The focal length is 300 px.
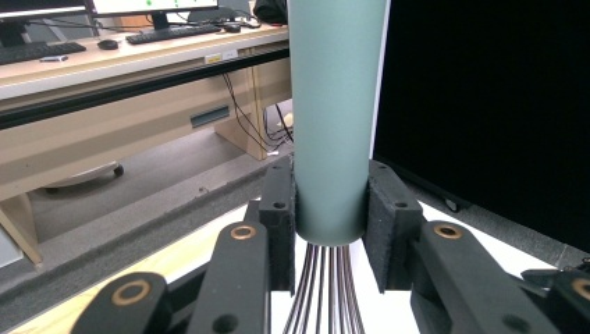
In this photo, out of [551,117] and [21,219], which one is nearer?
[551,117]

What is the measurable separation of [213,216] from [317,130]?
1.488 m

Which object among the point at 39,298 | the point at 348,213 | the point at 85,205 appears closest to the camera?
the point at 348,213

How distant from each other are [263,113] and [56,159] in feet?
3.236

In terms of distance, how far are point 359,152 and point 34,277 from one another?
164.4cm

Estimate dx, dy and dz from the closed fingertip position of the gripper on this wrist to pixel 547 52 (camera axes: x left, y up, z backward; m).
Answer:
(-0.619, 0.294, -0.633)

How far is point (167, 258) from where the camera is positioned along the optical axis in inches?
19.57

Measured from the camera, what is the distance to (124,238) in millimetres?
1388

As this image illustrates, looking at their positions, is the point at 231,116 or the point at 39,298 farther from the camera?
the point at 231,116

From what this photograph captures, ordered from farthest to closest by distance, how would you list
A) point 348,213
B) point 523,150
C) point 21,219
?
point 21,219 → point 523,150 → point 348,213

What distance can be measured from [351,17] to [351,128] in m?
0.027

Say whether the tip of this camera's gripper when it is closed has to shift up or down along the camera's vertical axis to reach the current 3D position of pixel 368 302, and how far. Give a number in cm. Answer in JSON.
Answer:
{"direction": "down", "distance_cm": 16.7}

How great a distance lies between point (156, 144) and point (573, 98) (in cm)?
151.0

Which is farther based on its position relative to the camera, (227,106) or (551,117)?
(227,106)

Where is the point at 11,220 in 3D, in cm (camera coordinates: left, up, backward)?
(111.8, -21.0, -118.4)

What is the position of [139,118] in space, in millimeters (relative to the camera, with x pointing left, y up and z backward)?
(689, 214, -1333)

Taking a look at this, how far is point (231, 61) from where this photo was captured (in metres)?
1.132

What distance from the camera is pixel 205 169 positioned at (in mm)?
1827

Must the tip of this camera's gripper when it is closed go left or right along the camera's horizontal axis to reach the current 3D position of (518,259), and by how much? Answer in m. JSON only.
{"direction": "right", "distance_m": 0.318}

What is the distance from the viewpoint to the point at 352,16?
0.071 meters

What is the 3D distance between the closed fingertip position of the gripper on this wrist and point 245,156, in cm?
184.3

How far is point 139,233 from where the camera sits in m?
1.412

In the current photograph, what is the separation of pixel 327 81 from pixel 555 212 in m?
1.102

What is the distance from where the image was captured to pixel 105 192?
5.493 feet

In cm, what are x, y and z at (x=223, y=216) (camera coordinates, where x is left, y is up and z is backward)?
(14.3, -9.8, -60.0)

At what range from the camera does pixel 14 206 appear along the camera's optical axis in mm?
1303

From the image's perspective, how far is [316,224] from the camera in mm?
92
